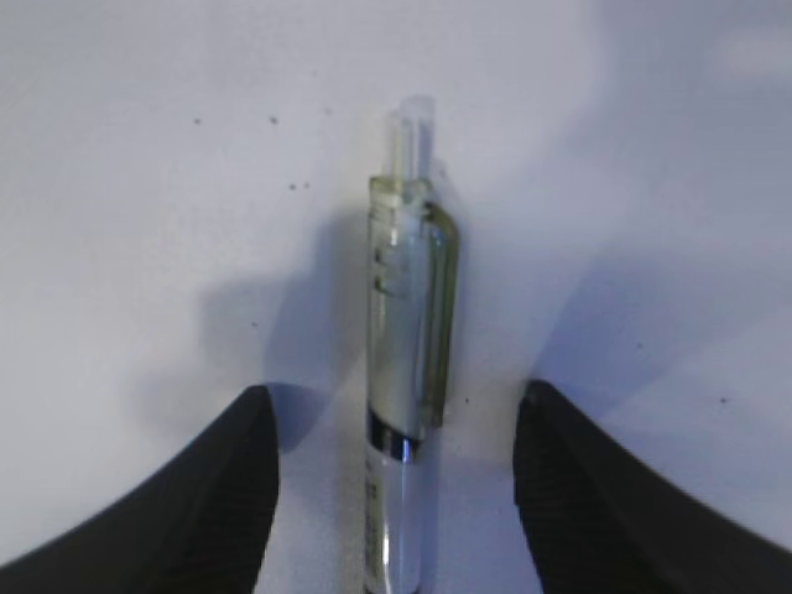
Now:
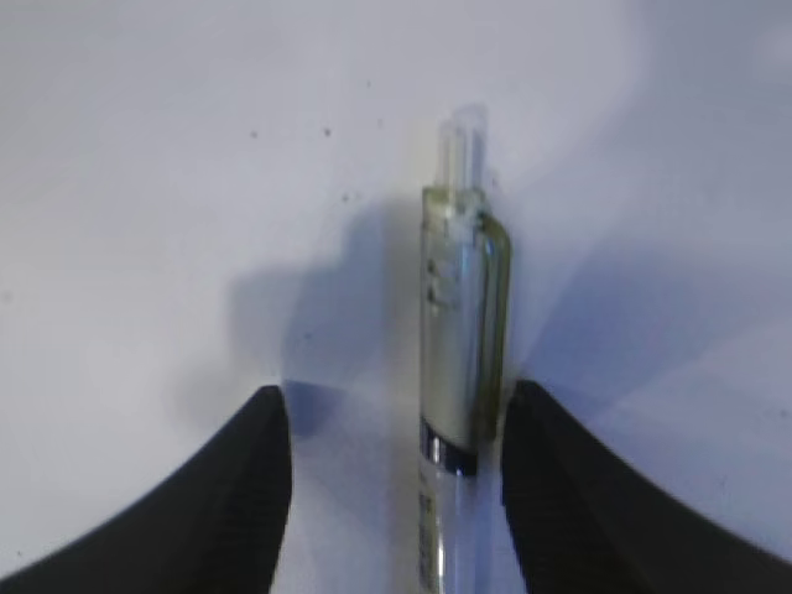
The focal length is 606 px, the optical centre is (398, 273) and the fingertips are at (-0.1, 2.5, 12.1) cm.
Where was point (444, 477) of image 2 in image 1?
[390, 464]
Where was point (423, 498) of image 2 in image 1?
[369, 485]
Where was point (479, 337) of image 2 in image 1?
[426, 325]
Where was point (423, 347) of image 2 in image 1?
[370, 335]
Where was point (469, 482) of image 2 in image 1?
[415, 468]
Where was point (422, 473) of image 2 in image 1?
[368, 461]
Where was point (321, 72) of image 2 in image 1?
[266, 60]
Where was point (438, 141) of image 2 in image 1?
[384, 131]
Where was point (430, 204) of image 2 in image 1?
[376, 194]
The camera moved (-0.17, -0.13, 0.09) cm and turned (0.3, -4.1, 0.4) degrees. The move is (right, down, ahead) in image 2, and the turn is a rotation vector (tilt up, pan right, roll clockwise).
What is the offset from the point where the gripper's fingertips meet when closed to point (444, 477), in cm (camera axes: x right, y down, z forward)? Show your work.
Same point in image 1: (390, 464)
Lens distortion: small
With the camera's turn undone = (390, 464) rotated by (-0.3, 4.1, -0.4) degrees = (435, 468)
Disparity in x = 435 - 444 = -9 px, too small to triangulate
Depth ≈ 11.5 cm
Right of the camera = (x - centre x) × depth / focal length = (444 - 398) × 11.5 / 606 = 0.9 cm
Down from the camera = (y - centre y) × depth / focal length = (477 - 273) × 11.5 / 606 = 3.9 cm
Offset = (right, down, depth) - fingertips = (0.9, 3.9, 11.5) - (-0.1, 2.5, 12.1) = (1.0, 1.4, -0.6) cm
Between the fingers? yes
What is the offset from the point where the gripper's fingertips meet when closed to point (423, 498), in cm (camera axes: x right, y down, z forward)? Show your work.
Same point in image 1: (369, 485)
Lens distortion: small, but there's too little parallax to triangulate reliably
Depth ≈ 11.8 cm
Right of the camera = (x - centre x) × depth / focal length = (423 - 398) × 11.8 / 606 = 0.5 cm
Down from the camera = (y - centre y) × depth / focal length = (498 - 273) × 11.8 / 606 = 4.4 cm
Offset = (right, down, depth) - fingertips = (0.5, 4.4, 11.8) - (-0.1, 2.5, 12.1) = (0.6, 1.9, -0.3) cm
Between the fingers? maybe
